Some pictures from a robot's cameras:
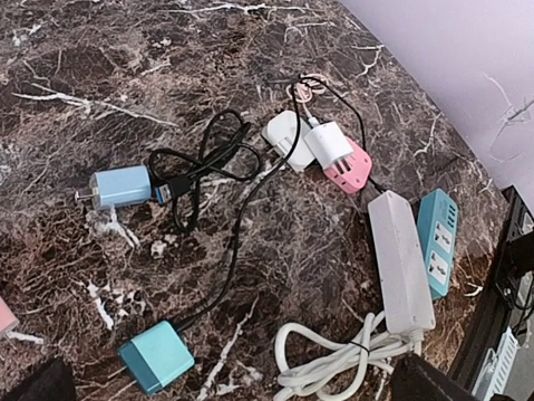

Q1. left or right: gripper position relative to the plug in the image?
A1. Right.

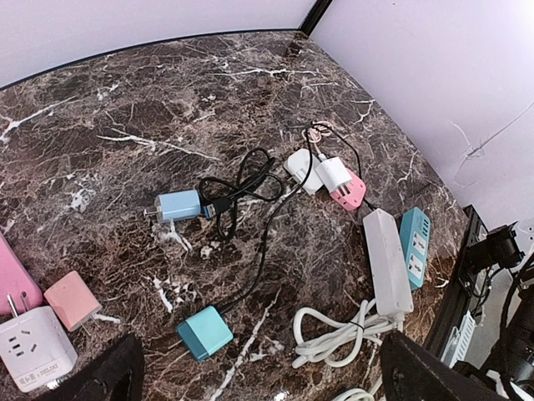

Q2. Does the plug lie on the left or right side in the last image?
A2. Left.

